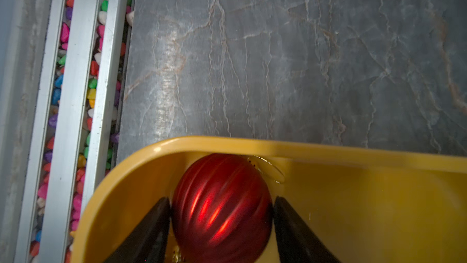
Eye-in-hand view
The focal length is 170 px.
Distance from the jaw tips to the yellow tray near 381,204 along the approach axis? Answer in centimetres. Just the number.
2.4
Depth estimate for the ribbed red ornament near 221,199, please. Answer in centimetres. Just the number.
8.0
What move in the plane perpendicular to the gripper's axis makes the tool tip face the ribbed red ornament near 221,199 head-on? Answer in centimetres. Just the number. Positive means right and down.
(0.0, -1.7)
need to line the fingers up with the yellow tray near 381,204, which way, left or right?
right
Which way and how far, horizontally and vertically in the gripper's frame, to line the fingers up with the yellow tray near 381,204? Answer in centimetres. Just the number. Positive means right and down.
(11.8, 2.7)
